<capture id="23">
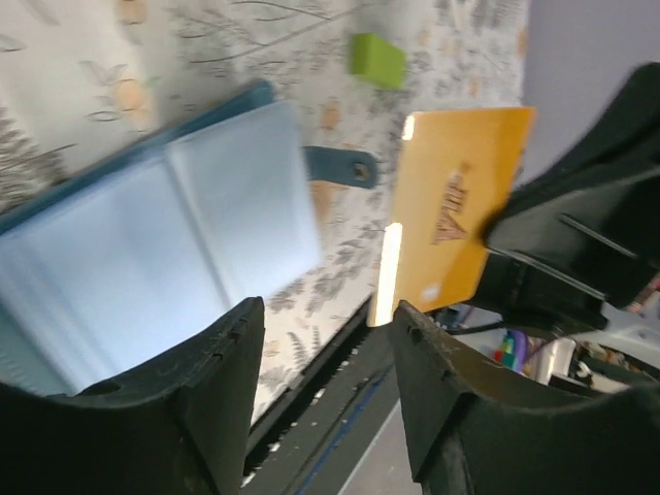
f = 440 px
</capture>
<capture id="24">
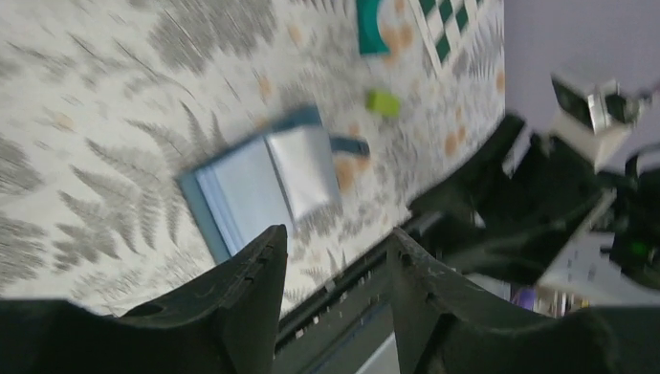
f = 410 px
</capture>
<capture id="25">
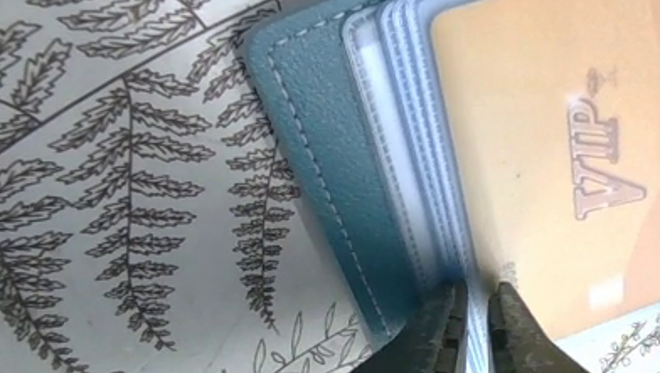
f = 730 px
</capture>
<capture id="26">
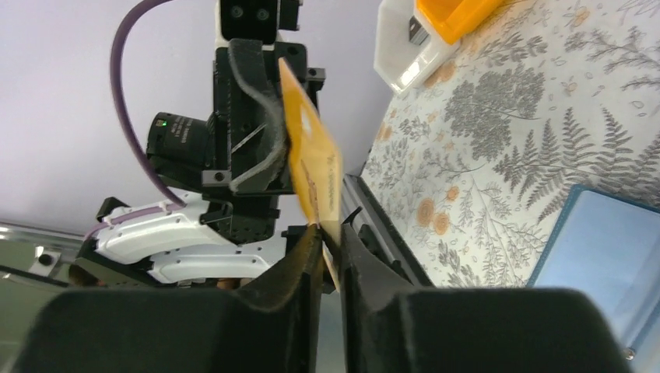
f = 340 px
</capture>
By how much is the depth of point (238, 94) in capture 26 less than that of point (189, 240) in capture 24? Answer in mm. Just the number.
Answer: 124
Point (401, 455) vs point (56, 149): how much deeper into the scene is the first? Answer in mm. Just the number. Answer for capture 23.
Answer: 352
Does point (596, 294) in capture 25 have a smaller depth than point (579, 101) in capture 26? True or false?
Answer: True
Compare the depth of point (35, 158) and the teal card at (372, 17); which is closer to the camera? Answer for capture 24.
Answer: point (35, 158)
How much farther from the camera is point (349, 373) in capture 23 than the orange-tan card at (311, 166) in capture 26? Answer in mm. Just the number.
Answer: 220
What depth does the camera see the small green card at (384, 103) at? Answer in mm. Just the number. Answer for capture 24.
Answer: 482
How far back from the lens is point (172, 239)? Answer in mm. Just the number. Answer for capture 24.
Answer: 327
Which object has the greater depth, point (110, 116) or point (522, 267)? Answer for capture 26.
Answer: point (110, 116)
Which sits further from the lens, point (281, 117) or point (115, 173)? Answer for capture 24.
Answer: point (281, 117)
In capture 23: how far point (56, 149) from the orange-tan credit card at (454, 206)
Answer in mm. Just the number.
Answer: 139
